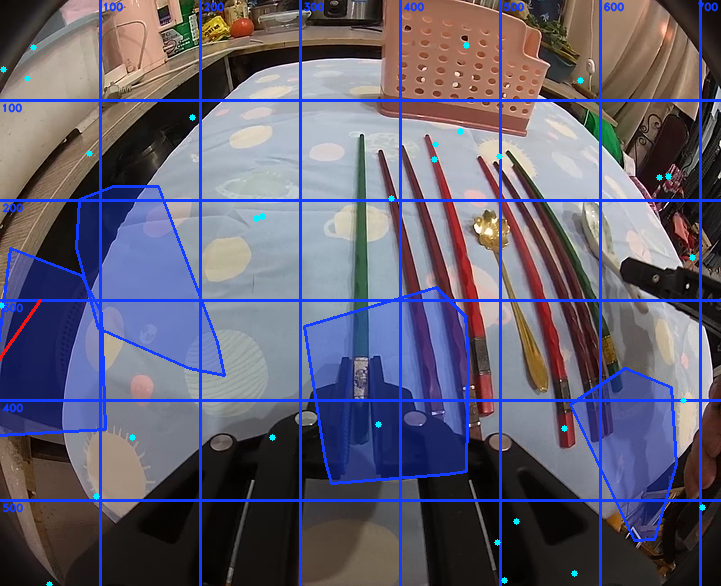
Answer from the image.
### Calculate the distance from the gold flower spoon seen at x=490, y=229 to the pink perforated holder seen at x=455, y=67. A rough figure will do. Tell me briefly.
Around 18 centimeters, point to point.

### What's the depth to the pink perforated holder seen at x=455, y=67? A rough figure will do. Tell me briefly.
About 19 centimeters from the camera.

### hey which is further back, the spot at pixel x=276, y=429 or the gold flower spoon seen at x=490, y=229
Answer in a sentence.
The gold flower spoon seen at x=490, y=229 is further.

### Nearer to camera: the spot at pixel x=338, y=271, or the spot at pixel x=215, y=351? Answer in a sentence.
The nearer one is the spot at pixel x=215, y=351.

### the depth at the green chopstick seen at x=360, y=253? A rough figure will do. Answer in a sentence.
The camera is 16 centimeters from the green chopstick seen at x=360, y=253.

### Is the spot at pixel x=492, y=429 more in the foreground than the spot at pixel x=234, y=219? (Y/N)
Y

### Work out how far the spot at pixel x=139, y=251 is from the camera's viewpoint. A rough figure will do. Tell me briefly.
Approximately 16 centimeters.

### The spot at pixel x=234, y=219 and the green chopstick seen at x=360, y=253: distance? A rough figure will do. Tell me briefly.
9 centimeters or so.

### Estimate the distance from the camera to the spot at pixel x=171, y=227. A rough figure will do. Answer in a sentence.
I'd say 17 centimeters.

